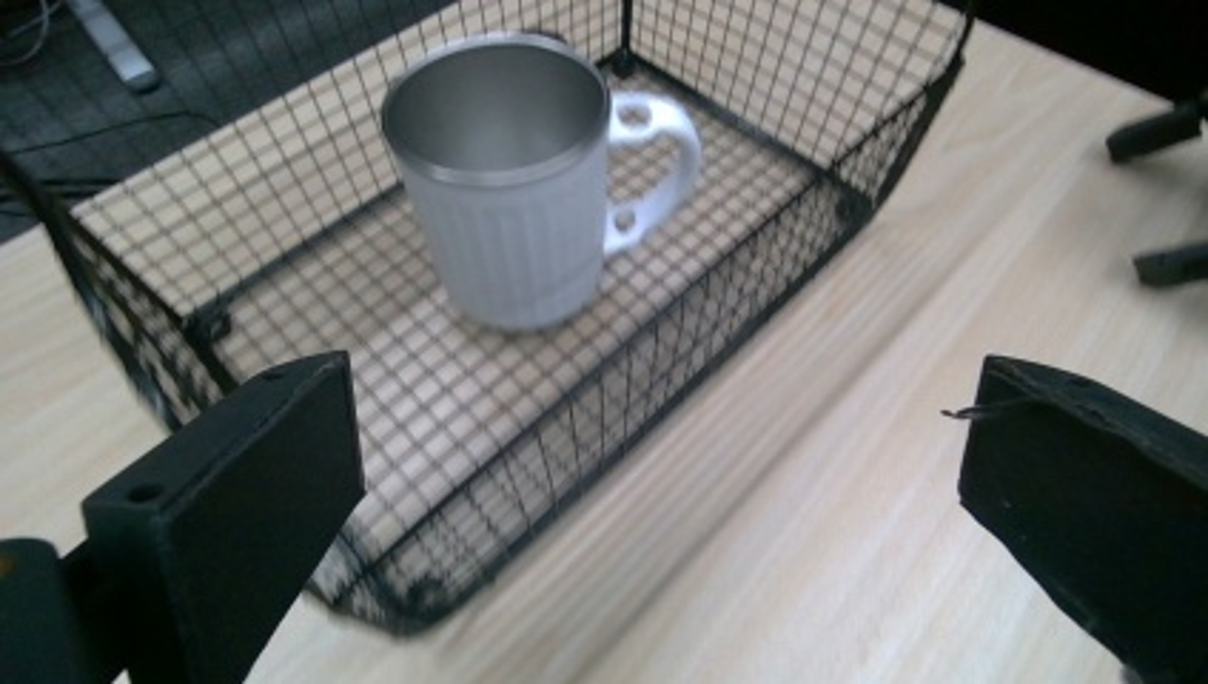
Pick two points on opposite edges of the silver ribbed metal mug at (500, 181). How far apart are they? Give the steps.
Actual size ≈ 9.9 cm
Edge pixels: (433, 251), (602, 77)
Size in the image = √((602 - 433)² + (251 - 77)²) = 243 px
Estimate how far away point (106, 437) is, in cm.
28.2
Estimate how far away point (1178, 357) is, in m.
0.308
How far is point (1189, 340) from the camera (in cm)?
31.3
